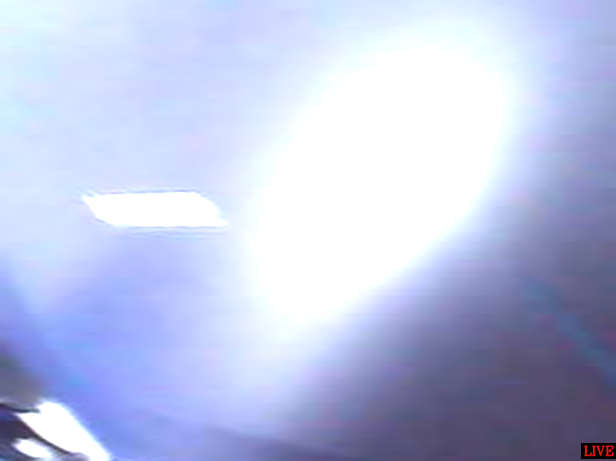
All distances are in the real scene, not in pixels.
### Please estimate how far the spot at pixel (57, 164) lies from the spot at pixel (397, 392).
12.4 centimetres

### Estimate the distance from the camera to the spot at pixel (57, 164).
31.0 centimetres

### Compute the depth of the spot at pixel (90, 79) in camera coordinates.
26.8 centimetres

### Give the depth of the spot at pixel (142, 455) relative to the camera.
46.2 centimetres

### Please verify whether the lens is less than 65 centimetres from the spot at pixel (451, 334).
yes

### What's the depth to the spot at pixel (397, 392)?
30.0 centimetres

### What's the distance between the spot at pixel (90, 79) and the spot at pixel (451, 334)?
11.6 centimetres

